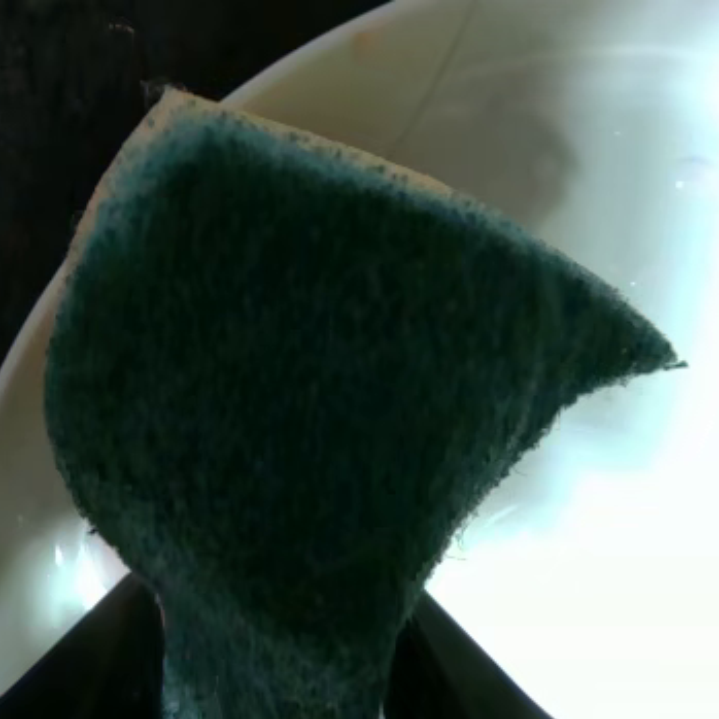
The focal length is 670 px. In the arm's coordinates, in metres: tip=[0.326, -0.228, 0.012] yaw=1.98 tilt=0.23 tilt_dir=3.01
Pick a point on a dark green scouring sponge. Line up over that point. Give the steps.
Dark green scouring sponge: pixel (330, 343)
Going straight down, the gripper lands at: (261, 607)
Error right in the picture ~ 0.004 m
Error up in the picture ~ 0.042 m
Picture right, in the arm's axes = (cos(yaw), sin(yaw)) = (cos(1.98), sin(1.98)) = (-0.398, 0.917)
Picture up, in the arm's axes = (-sin(yaw), cos(yaw)) = (-0.917, -0.398)
Move = error right * picture right + error up * picture up = 0.004 * (-0.398, 0.917) + 0.042 * (-0.917, -0.398) = (-0.040, -0.013) m
Target = tip + move = (0.326, -0.228) + (-0.040, -0.013) = (0.286, -0.241) m
Length of the move = sqrt((-0.040)**2 + (-0.013)**2) = 0.042 m
Already lined up (within 0.02 m)? 0.042 >= 0.02, so no
